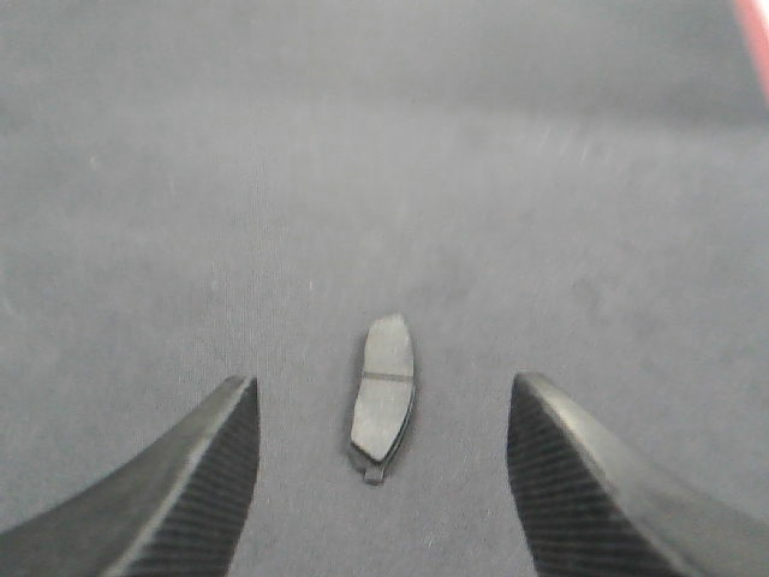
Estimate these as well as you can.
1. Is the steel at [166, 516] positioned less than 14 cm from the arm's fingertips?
yes
